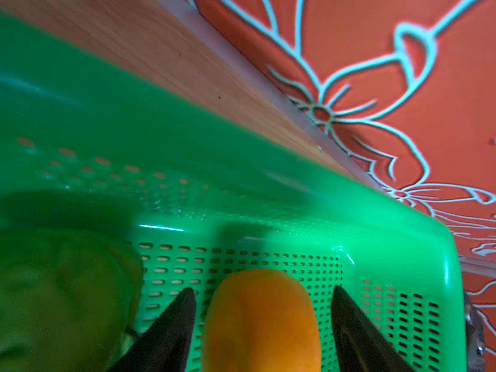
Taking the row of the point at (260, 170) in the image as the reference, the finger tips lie below it.
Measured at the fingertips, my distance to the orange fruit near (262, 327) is 0.8 in.
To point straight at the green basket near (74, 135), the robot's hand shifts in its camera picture up.
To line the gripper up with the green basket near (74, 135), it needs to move 1.7 in left.
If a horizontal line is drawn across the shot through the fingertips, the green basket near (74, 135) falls above it.
